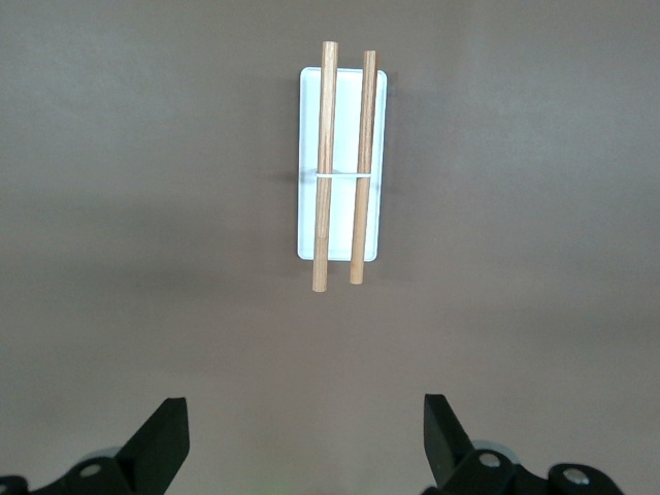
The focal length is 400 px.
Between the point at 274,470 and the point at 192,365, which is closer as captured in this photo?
the point at 192,365

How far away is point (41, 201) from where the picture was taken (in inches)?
20.34

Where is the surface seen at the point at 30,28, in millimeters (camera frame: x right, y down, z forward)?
(-359, -266, 472)

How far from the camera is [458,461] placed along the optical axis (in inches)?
4.42

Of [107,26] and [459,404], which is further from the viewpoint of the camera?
[459,404]

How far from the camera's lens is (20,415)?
1.920 feet

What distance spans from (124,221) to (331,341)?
32.4 centimetres

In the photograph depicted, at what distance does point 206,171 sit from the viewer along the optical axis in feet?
1.681

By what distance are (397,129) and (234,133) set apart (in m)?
0.205

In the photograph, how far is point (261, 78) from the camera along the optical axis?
48.9 centimetres

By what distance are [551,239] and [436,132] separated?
0.705 ft

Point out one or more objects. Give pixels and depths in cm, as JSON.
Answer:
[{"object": "rack", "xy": [342, 164], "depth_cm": 48.6}]

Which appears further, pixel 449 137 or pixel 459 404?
pixel 459 404

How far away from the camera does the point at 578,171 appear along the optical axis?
1.701 feet

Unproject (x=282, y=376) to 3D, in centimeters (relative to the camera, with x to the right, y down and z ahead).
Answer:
(-7.4, 18.1, 57.9)

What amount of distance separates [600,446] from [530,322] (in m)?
0.244

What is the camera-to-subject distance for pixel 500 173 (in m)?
0.518

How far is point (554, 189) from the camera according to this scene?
523 millimetres
